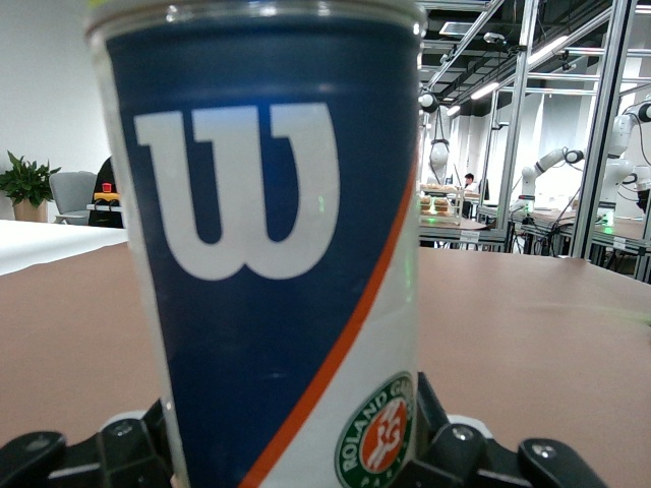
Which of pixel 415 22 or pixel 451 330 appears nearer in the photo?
pixel 415 22

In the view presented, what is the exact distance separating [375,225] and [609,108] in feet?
4.177

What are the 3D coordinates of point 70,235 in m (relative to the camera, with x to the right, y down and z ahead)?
(-0.675, -0.034, 1.023)

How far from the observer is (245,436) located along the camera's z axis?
3.29 inches

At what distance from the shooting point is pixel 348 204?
0.076 meters

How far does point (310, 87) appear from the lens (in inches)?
2.69

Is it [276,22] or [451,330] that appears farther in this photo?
[451,330]

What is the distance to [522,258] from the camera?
41.19 inches

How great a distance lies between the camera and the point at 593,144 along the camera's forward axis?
3.486ft

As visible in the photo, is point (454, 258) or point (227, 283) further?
point (454, 258)

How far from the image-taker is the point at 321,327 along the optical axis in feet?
0.262

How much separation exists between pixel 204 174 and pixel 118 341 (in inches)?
16.00

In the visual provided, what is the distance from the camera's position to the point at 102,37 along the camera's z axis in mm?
71

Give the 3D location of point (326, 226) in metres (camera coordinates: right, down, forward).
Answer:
(-0.001, -0.004, 0.075)

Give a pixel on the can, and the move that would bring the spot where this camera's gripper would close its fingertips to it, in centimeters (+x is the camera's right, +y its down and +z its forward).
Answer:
(270, 244), offset (-0.1, -6.3, -9.0)

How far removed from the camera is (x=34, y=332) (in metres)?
0.414

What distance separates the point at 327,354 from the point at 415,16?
70 mm

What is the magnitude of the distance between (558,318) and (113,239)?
980mm
